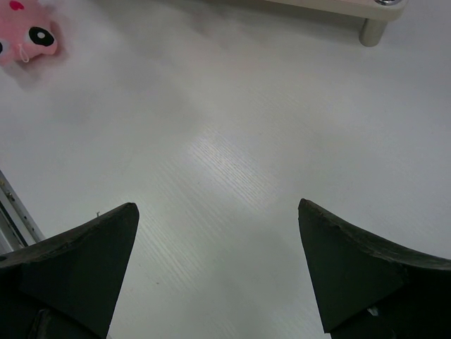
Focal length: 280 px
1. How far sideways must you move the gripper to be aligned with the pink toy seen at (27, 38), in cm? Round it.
Left: 28 centimetres.
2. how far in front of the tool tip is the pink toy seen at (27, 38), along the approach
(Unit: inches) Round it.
13 inches.
